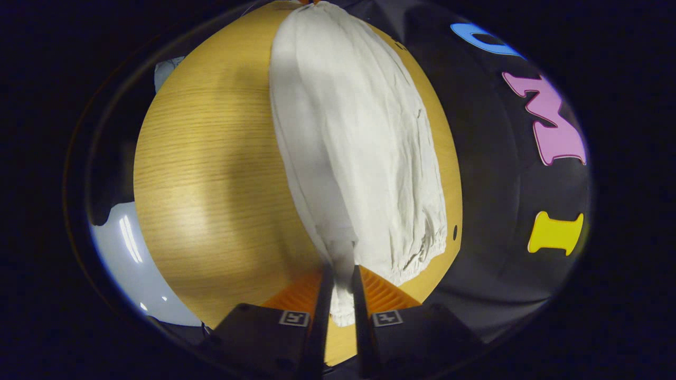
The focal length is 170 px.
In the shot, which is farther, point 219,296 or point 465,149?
point 465,149

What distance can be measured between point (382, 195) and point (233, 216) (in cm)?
13.7

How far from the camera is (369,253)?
16.2 cm

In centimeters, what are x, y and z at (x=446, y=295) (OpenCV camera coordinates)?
(44.9, 48.4, 48.1)

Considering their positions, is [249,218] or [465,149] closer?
[249,218]

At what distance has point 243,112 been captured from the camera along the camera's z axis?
0.313 ft

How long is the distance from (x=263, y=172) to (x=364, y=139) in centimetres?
9.7

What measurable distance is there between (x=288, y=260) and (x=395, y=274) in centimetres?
15.5

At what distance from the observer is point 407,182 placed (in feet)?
0.67

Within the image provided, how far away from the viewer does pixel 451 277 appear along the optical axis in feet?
1.85

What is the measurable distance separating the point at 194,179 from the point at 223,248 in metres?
0.05

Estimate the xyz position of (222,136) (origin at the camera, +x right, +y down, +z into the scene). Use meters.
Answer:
(-0.078, -0.044, 0.088)

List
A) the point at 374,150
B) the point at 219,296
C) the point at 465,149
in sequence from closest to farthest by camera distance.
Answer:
the point at 219,296 → the point at 374,150 → the point at 465,149

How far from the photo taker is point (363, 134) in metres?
0.15

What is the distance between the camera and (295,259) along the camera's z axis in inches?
4.80

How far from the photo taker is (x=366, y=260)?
160 mm

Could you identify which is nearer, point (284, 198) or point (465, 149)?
point (284, 198)

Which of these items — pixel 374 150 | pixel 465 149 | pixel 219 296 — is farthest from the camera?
pixel 465 149

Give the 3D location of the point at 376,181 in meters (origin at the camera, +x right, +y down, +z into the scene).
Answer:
(0.038, -0.015, 0.165)

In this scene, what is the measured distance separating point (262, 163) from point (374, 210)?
11.3 cm

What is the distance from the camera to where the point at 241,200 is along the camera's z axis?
99 mm

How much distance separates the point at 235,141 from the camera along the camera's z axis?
0.09 m

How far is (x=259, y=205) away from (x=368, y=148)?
0.11 metres
